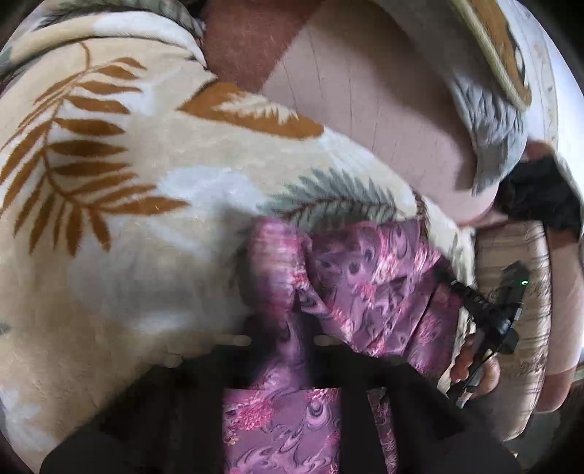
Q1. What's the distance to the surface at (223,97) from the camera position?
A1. 15.3 centimeters

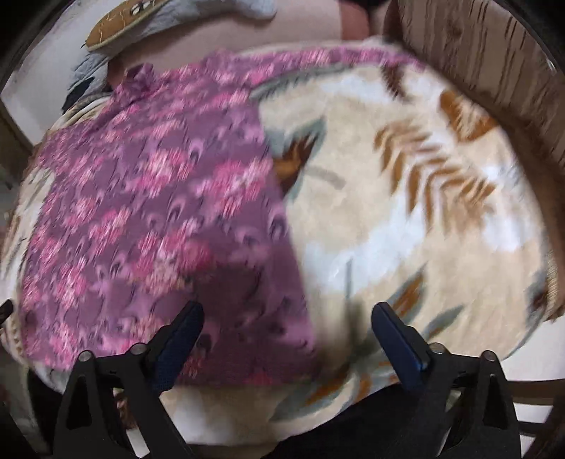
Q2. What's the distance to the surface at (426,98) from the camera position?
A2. 20.9 centimeters

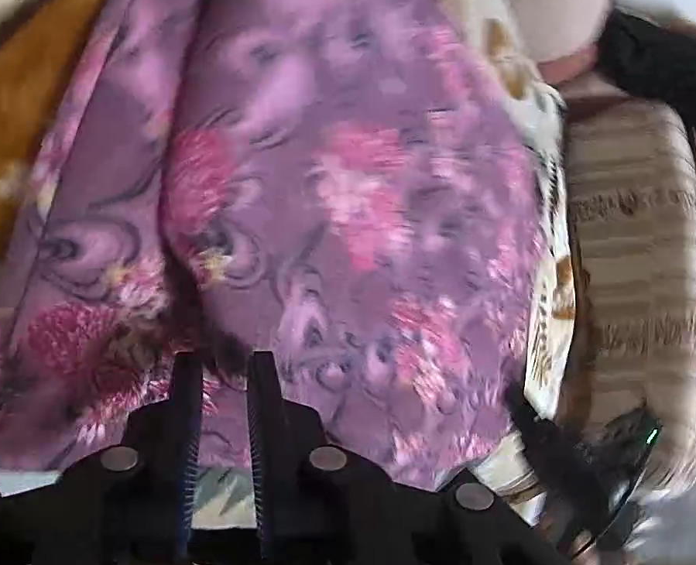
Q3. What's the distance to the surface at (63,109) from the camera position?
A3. 9.2 centimeters

